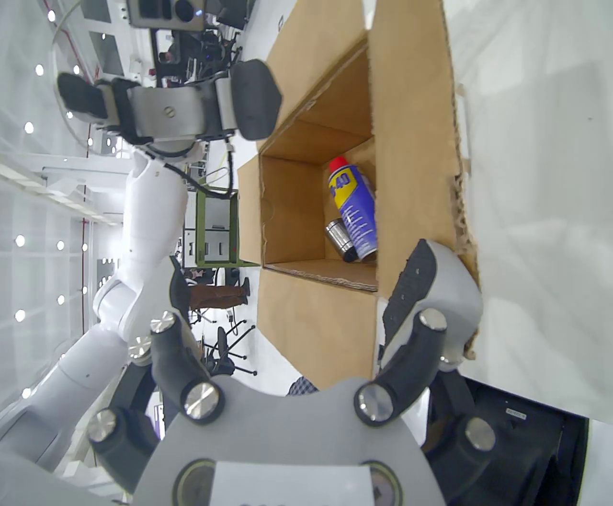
please estimate depth for the point at (327, 156)
No need to be exact.
Answer: ~47cm.
Depth ordering question: the point at (87, 102) in front of the point at (170, 150) relative to the camera? Yes or no?
Answer: Yes.
The point at (100, 104) is how far from the camera? No need to be exact.
Answer: ~15cm.
Between the point at (100, 104) and the point at (265, 387), how far is it? No need to be exact.
Answer: ~291cm.
